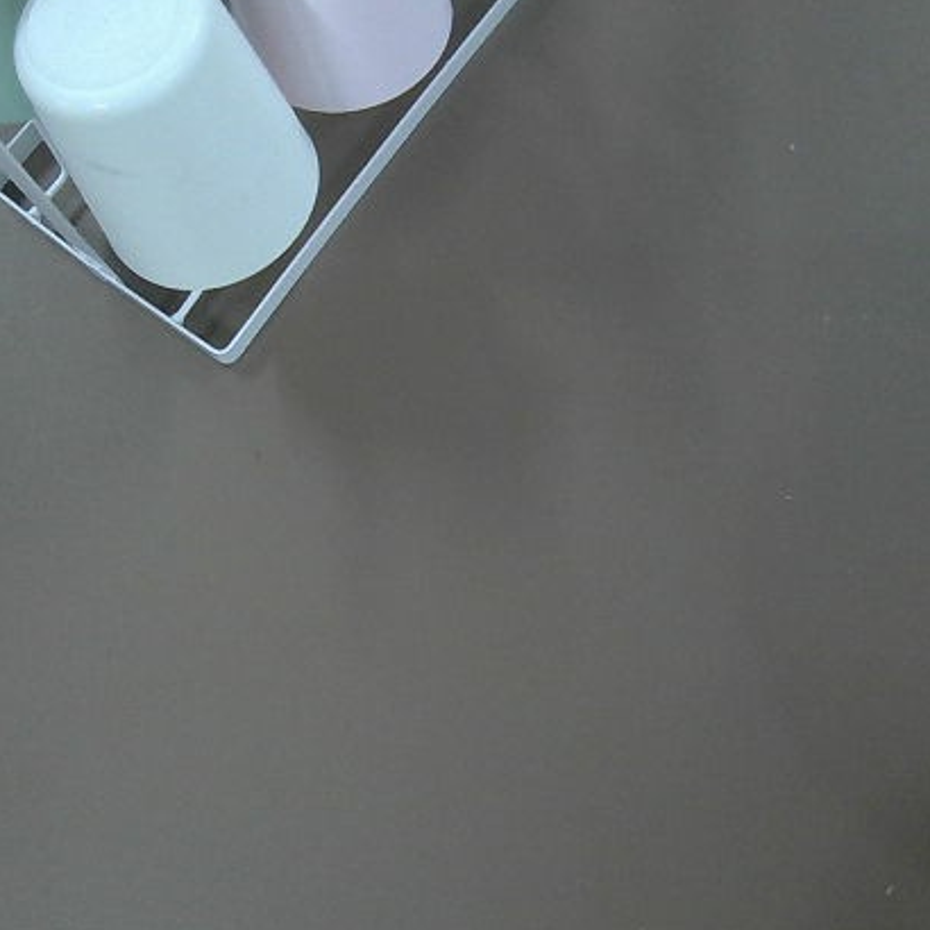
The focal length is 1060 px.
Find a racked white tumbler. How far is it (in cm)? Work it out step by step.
Position in the image: (164, 119)
Endpoints: (71, 173), (256, 57)
Span in pixels = sqrt((256 - 71)**2 + (173 - 57)**2) = 218 px
True span ~ 6.2 cm
Depth = focal length * true span / span in pixels = 1060 * 6.2 / 218 = 30.1 cm
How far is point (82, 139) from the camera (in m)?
0.286
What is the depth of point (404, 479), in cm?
41.6
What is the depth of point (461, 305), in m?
0.428
